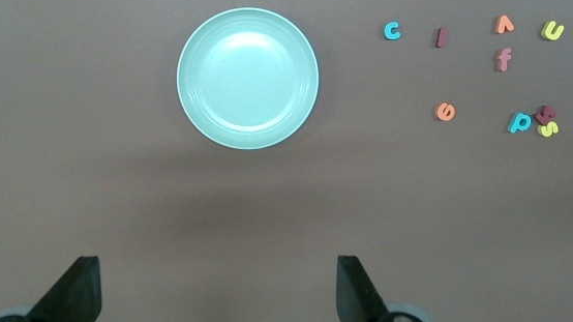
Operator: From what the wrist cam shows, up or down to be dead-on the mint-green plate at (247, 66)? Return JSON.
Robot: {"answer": "up"}
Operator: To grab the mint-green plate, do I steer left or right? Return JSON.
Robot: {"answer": "right"}
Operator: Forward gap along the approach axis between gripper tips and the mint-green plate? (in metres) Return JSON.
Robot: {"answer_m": 0.420}
